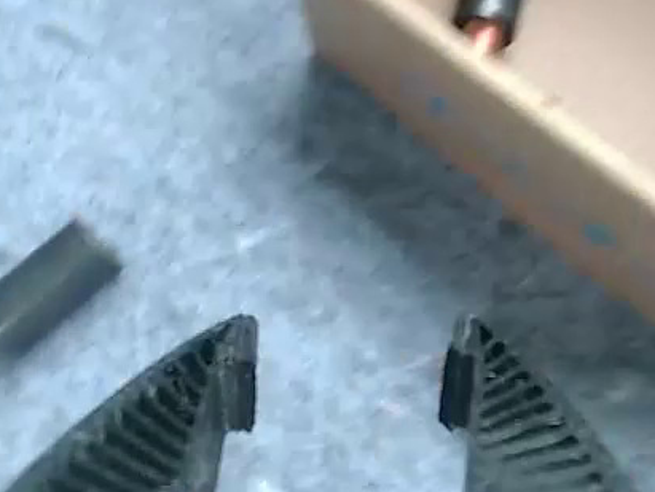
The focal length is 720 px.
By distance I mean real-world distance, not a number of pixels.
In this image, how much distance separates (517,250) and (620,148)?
0.128 ft

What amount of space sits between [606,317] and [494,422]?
0.290 feet

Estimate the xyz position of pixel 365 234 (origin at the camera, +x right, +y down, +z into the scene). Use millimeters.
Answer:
(10, -3, 185)

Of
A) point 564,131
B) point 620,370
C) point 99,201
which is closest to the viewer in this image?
point 564,131

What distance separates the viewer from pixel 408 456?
0.17 meters

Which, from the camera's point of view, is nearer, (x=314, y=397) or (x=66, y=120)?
(x=314, y=397)

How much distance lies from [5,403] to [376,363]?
0.09 m

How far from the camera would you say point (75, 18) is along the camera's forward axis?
0.21 meters

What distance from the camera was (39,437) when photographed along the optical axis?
17.4 centimetres

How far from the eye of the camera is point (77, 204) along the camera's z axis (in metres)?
0.19

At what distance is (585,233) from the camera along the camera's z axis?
6.37 inches

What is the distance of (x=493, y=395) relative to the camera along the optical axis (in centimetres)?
10.6

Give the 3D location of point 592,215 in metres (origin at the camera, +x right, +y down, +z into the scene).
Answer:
(0.056, -0.006, 0.153)

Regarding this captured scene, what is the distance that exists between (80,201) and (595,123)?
0.14m

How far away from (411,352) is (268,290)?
0.04m

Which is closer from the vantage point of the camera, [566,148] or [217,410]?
[217,410]

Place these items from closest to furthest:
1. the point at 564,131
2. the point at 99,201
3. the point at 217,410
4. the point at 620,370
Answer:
the point at 217,410 < the point at 564,131 < the point at 620,370 < the point at 99,201

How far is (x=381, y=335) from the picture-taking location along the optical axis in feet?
0.58

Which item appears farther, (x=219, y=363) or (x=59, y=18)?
(x=59, y=18)

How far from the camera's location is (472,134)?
6.52 inches

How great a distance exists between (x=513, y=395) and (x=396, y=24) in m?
0.08

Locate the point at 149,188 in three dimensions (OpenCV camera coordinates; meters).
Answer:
(-0.048, -0.015, 0.192)

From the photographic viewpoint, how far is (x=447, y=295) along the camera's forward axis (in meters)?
0.18
